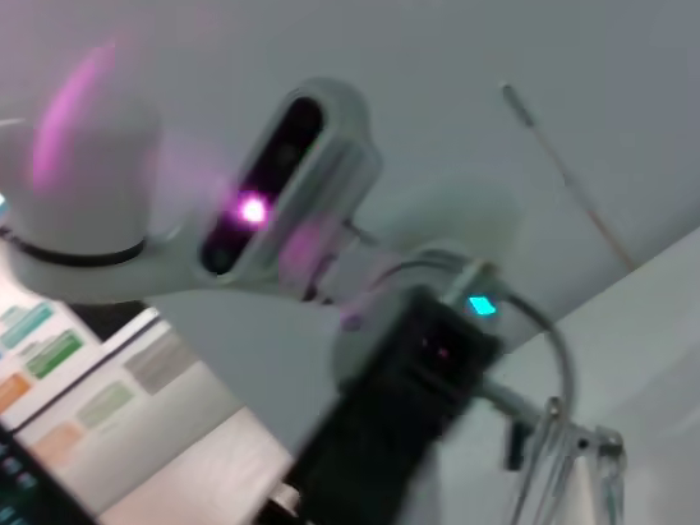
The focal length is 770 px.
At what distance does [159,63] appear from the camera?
663 millimetres

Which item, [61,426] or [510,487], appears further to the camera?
[61,426]

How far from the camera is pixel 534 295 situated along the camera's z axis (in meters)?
0.72

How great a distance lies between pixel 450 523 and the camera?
56.6 cm

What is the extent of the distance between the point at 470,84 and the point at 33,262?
39.7 cm

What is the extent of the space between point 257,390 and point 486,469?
271mm

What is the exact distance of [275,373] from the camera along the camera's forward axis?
0.77 meters

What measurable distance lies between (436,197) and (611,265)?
0.569 feet

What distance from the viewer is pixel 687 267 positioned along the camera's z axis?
2.117 ft

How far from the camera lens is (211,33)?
65.1 centimetres

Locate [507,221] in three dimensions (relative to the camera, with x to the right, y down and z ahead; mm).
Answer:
(142, -37, 696)

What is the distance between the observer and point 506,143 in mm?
669

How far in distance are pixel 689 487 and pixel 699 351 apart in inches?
5.09

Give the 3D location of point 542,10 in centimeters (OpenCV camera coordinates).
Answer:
(15.5, -20.3, 62.7)

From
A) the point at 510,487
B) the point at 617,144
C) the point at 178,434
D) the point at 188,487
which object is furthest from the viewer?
the point at 178,434

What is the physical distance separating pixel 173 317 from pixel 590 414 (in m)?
0.40

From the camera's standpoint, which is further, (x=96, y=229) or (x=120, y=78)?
(x=120, y=78)

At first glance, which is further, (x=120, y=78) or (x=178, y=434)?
(x=178, y=434)

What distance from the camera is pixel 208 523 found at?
1.67 metres

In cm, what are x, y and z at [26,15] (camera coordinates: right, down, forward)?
(-26.8, -20.4, 65.8)

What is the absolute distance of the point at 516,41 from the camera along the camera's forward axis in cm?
63.7

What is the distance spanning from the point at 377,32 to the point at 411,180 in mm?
129

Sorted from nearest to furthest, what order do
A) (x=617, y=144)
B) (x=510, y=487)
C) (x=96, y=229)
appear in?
1. (x=96, y=229)
2. (x=510, y=487)
3. (x=617, y=144)
